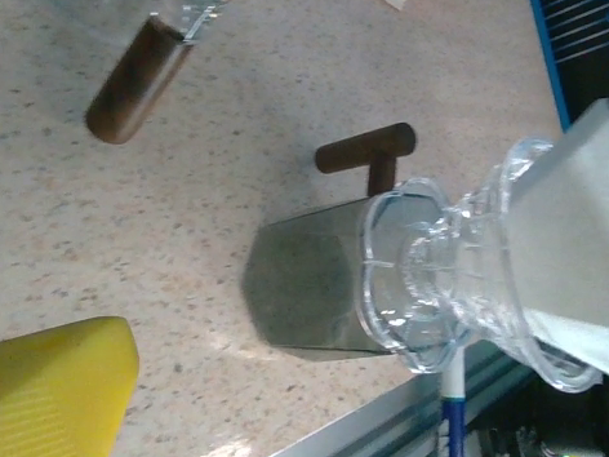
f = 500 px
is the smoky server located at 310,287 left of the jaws Yes.
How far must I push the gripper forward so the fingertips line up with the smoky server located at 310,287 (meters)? 0.13 meters.
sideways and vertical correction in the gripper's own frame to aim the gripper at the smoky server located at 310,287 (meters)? Left: 0.04 meters / down: 0.10 meters.
